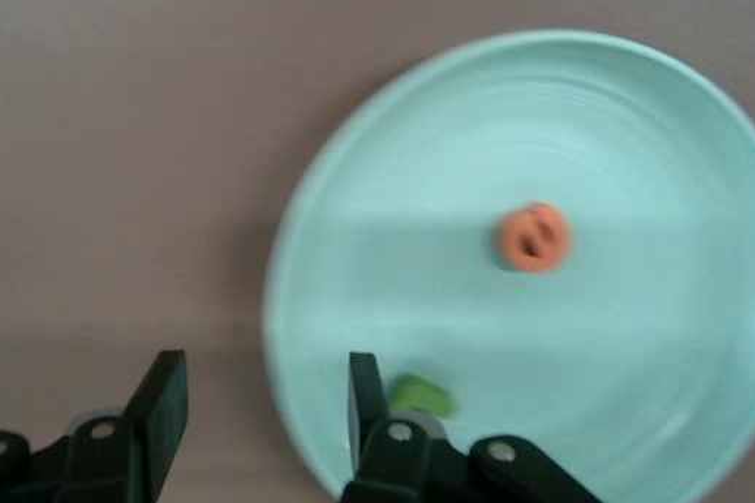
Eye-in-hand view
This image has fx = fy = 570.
- find the forward offset of the pale green plate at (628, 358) from the fingertips along the gripper's axis
- About 6.1 cm
- how far left or right do the fingers have to go to be in line with the pale green plate
- Right 14.1 cm
